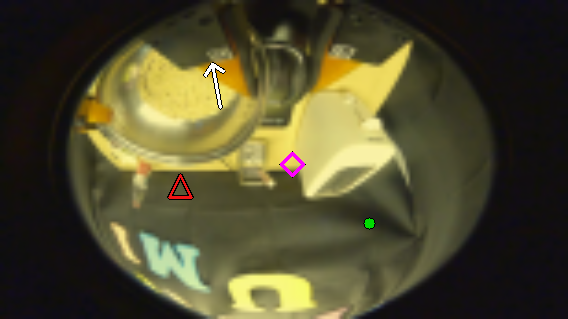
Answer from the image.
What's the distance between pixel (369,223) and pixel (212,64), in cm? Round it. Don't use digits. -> sixty-four centimetres
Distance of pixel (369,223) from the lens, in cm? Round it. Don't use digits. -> forty-three centimetres
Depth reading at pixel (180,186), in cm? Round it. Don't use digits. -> forty-seven centimetres
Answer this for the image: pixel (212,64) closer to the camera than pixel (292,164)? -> yep
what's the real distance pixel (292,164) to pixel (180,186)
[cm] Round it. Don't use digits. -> forty-eight centimetres
